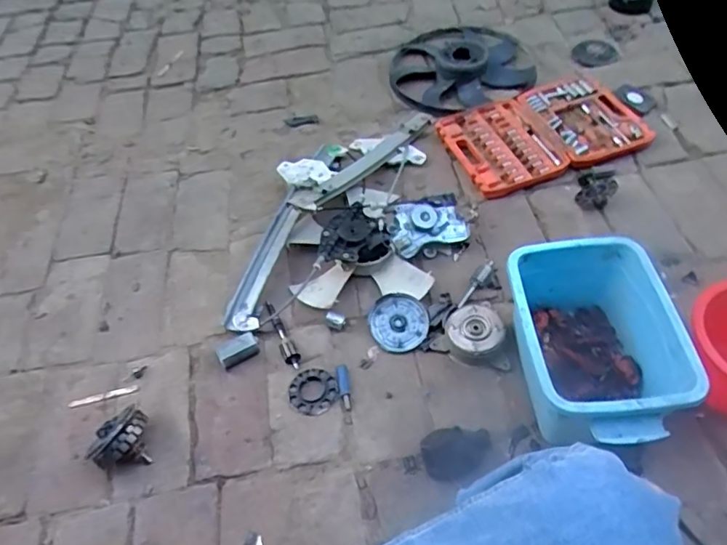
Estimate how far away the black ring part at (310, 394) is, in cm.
88.3
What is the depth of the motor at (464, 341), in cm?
90.0
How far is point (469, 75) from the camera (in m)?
1.300
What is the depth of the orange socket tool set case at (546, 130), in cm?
117.2
